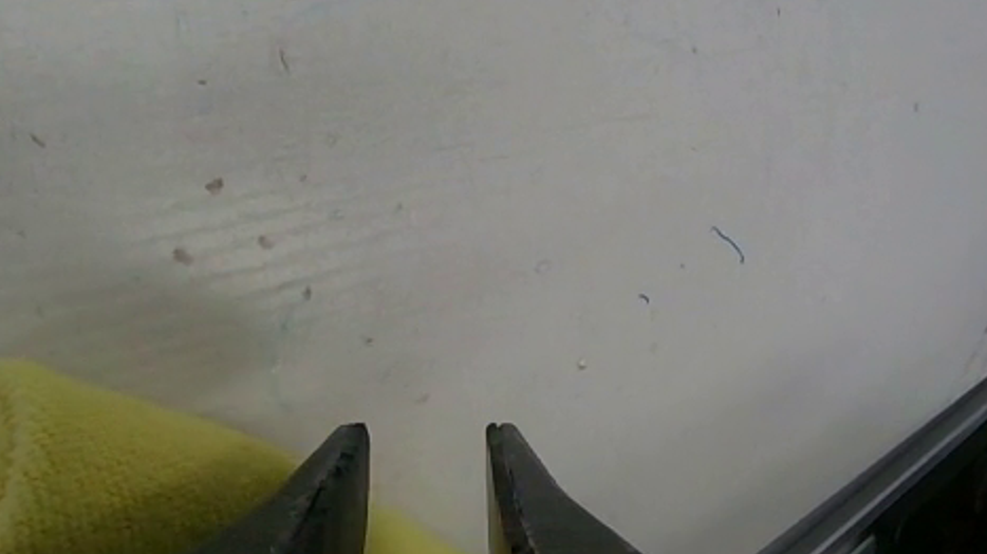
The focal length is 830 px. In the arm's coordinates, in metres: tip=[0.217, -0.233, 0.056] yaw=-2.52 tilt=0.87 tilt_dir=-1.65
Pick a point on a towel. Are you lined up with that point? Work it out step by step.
Towel: pixel (20, 493)
Going straight down, the gripper lands at: (306, 368)
Gap right in the picture: about -0.066 m
Gap up in the picture: about 0.009 m (measured parallel to the ground, though from here the point appears below the landing spot)
Picture right, in the arm's axes = (cos(yaw), sin(yaw)) = (cos(-2.52), sin(-2.52)) = (-0.813, -0.582)
Picture up, in the arm's axes = (-sin(yaw), cos(yaw)) = (0.582, -0.813)
Move = gap right * picture right + gap up * picture up = -0.066 * (-0.813, -0.582) + 0.009 * (0.582, -0.813) = (0.059, 0.031) m
Goal = tip + move = (0.217, -0.233) + (0.059, 0.031) = (0.276, -0.202) m
Distance to move = sqrt(0.059^2 + 0.031^2) = 0.067 m
Lined up (within 0.02 m)? 0.067 >= 0.02, so no
